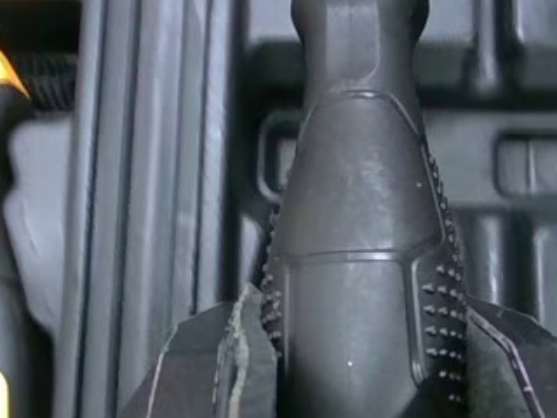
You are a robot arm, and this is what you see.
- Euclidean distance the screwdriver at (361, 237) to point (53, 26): 3 inches
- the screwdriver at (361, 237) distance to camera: 3 inches
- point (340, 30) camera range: 4 inches
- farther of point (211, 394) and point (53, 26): point (53, 26)
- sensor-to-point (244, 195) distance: 5 inches
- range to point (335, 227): 3 inches
